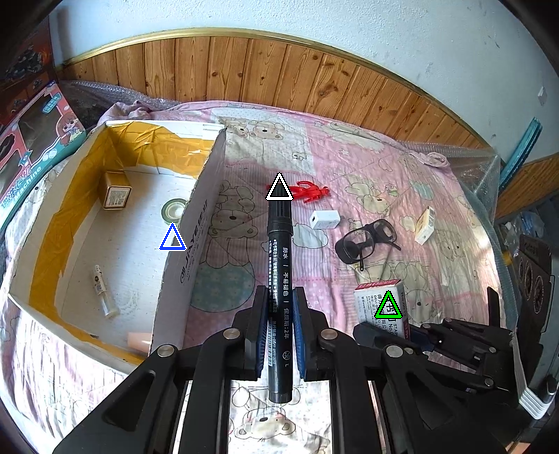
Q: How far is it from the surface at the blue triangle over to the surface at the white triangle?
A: 23 centimeters
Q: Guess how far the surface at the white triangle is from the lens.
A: 14 centimeters
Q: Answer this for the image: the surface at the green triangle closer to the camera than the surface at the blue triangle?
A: yes
